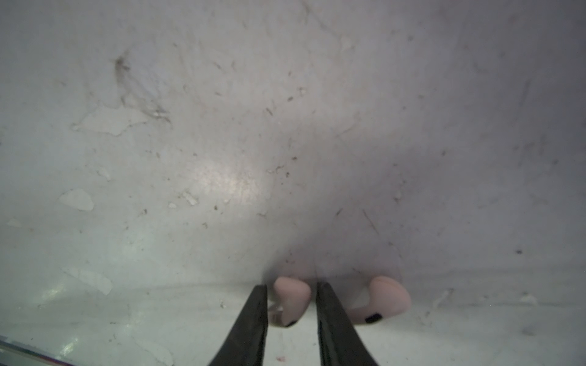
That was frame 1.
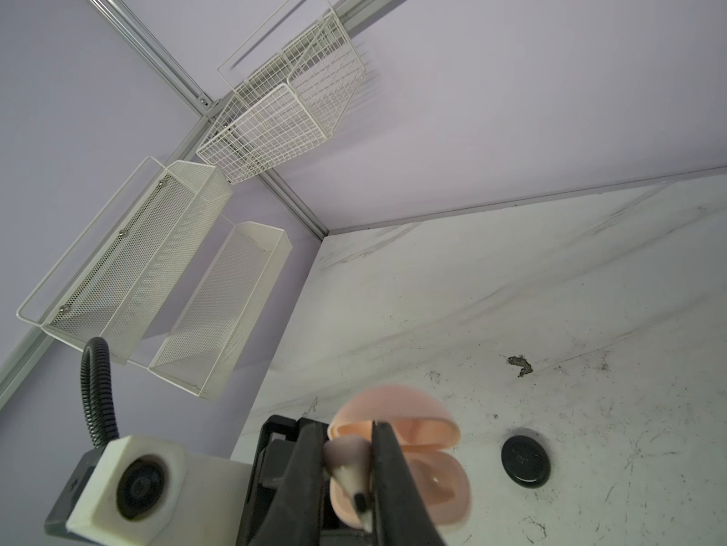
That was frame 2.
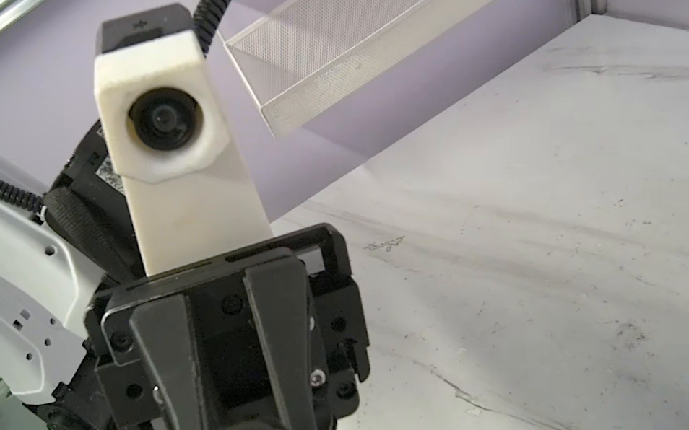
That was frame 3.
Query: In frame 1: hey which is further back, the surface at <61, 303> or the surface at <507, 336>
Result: the surface at <61, 303>
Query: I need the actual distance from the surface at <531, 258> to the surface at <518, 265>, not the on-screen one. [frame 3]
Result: approximately 1.3 cm
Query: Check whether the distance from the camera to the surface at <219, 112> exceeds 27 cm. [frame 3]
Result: nope
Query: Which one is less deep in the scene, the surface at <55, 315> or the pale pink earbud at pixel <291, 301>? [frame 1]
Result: the pale pink earbud at pixel <291, 301>
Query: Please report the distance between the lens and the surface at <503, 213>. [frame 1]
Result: approximately 7.5 cm
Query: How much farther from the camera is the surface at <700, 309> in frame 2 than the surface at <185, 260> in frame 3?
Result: 19.0 cm
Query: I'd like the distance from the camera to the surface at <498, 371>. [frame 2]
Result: approximately 44.7 cm
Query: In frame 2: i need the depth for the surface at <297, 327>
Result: approximately 73.7 cm
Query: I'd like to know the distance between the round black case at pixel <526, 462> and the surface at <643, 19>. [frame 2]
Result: approximately 47.2 cm
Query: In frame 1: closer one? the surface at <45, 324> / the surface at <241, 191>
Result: the surface at <241, 191>
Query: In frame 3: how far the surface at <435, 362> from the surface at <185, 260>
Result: approximately 31.7 cm
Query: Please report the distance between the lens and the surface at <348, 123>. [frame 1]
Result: approximately 7.2 cm
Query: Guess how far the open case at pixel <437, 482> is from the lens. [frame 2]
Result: approximately 10.8 cm
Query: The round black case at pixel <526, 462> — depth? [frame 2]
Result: approximately 36.3 cm
